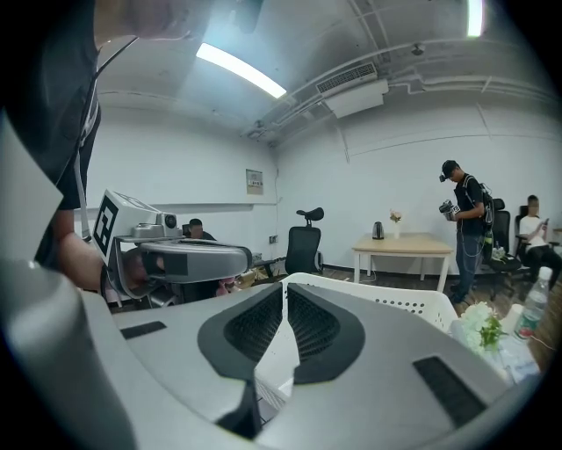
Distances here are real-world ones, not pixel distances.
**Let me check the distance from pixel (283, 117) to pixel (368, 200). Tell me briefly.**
Roughly 2.3 m in a straight line.

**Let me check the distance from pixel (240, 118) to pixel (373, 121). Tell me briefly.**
Roughly 2.5 m in a straight line.

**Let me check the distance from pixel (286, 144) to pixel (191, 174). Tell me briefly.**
Roughly 2.4 m in a straight line.

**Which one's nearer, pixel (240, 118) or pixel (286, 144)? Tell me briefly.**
Going with pixel (240, 118).

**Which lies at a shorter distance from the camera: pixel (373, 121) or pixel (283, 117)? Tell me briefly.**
It's pixel (373, 121).

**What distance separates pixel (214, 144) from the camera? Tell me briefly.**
Maybe 2.3 m.

